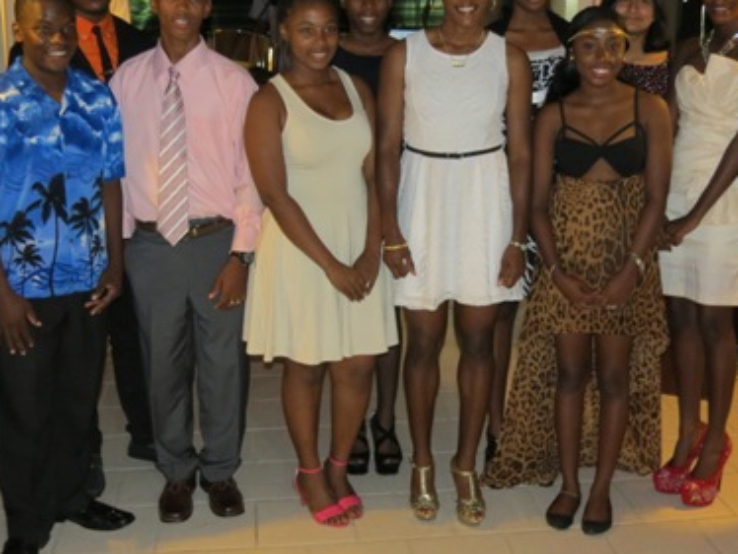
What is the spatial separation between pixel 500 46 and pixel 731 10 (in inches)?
29.4

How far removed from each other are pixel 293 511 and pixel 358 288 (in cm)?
83

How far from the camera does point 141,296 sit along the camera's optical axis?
118 inches

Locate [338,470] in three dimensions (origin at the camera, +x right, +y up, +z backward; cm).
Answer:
(-9, -60, -321)

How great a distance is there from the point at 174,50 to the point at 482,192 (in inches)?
37.4

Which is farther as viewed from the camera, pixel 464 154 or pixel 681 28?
pixel 681 28

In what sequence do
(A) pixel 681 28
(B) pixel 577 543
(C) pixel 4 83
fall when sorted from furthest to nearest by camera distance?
(A) pixel 681 28
(B) pixel 577 543
(C) pixel 4 83

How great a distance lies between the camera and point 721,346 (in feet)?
10.3

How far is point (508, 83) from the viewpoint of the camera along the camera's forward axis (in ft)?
9.52

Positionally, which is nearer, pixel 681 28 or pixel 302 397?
pixel 302 397

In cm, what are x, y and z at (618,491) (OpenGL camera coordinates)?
(81, -69, -335)

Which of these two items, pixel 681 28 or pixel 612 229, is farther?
pixel 681 28

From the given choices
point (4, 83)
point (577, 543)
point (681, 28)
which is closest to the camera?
point (4, 83)

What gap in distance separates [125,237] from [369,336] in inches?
29.9

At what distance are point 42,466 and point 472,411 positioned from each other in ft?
4.09

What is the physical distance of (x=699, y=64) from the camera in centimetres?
310

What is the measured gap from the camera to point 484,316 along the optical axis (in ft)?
9.83

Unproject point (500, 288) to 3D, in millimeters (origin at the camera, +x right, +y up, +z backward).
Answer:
(379, -34, -2974)

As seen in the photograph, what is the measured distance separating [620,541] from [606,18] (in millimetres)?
1505

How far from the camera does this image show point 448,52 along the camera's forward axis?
9.45 feet

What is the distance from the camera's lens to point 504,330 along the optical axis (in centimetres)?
334

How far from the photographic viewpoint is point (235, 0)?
40.1 ft

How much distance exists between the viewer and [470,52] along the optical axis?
2879 mm
